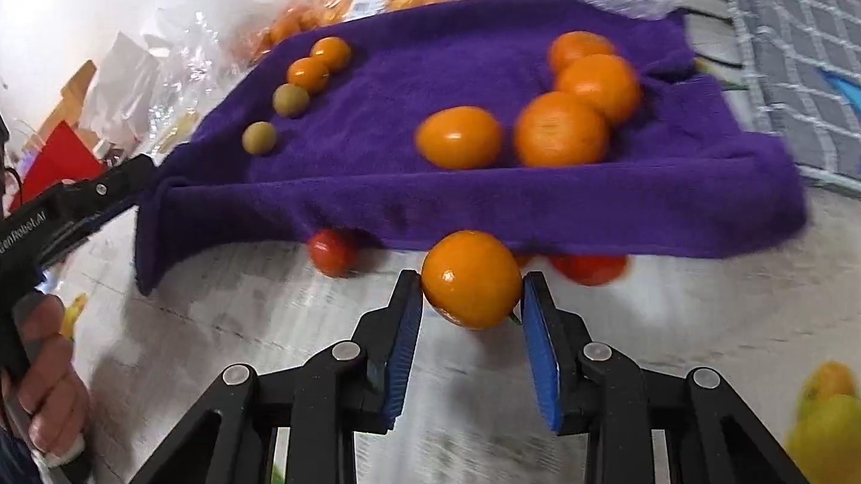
Moving sideways at a steady speed, the purple towel at x=685, y=184 would exit the picture quickest by heading which way, right or left?
right

If you number the objects in this photo along a horizontal line so that the small red fruit at x=332, y=251 gets a larger number than the orange at x=469, y=273, do you start counting from the right or left?
right

To touch the orange at x=469, y=273 and then the small red fruit at x=332, y=251, should the gripper travel to the right or left?
left

